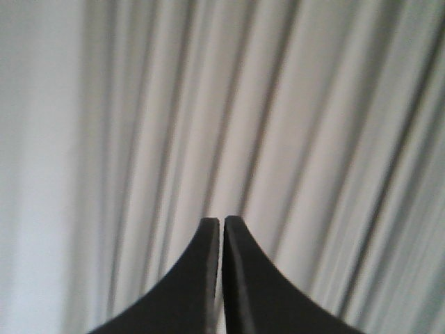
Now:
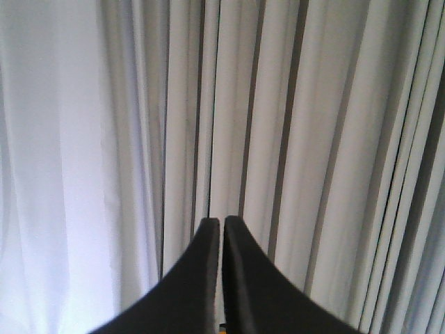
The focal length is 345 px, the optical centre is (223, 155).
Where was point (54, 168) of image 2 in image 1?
[15, 171]
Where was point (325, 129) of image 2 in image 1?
[292, 155]
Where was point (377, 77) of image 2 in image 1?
[346, 113]
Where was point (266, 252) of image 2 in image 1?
hidden
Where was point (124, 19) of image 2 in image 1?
[105, 29]
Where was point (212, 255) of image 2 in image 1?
on the gripper
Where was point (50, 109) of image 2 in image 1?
[17, 111]
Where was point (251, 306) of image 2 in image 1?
on the gripper
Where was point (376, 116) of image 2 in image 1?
[341, 149]
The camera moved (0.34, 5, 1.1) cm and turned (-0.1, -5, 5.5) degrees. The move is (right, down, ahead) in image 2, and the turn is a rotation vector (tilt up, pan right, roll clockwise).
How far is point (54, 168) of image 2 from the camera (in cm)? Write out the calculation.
Same point in image 1: (15, 171)
Lens distortion: small
Without the rotation = (15, 171) rotated by (0.1, 5, -5.5) degrees = (56, 187)
Shift in y = 187 - 168 = 19 px
Pixels from centre = 187 - 155 = 32 px
Depth = (focal length · move down - pixels from centre · move ahead) / shift = (345 · 5 - 32 · 1.1) / 19 = (1725 - 35.2) / 19 = 1689.8 / 19 = 88.9 cm
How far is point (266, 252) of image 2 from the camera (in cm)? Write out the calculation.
Same point in image 1: hidden, so can't triangulate
Estimated depth ≈ 115.6 cm
